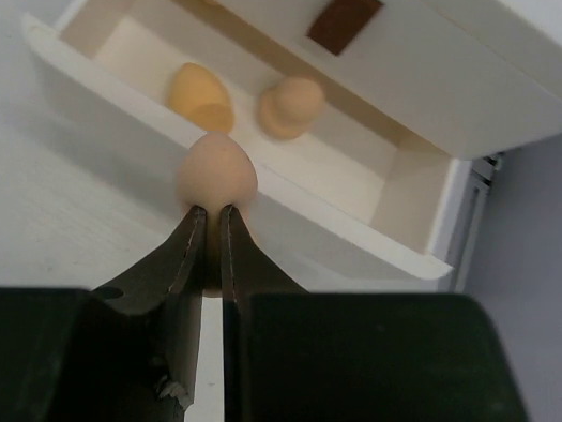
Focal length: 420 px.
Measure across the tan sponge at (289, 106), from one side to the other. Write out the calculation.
True size ≈ 3.8 cm
Opposite edges: (276, 84), (305, 131)
Apparent size = √((305 - 276)² + (131 - 84)²) = 55 px
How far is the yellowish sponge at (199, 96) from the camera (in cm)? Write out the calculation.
True size ≈ 4.7 cm
Opposite edges: (172, 79), (234, 118)
Apparent size = √((234 - 172)² + (118 - 79)²) = 73 px
Depth = focal length × true size / apparent size = 420 × 4.7 / 73 = 27.0 cm
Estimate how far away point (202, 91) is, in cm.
25.9
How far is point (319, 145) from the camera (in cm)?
31.9
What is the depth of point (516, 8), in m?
0.166
